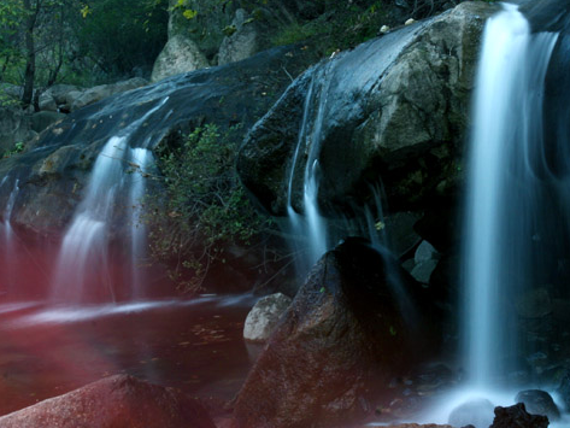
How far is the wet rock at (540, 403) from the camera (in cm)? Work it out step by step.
Endpoints: (515, 397), (560, 413)
True span ≈ 35.7 cm
Span in pixels = √((560 − 515)² + (413 − 397)²) = 48 px
Focal length ≈ 690 px
Distance = focal length × true span / span in pixels = 690 × 35.7 / 48 = 513.2 cm
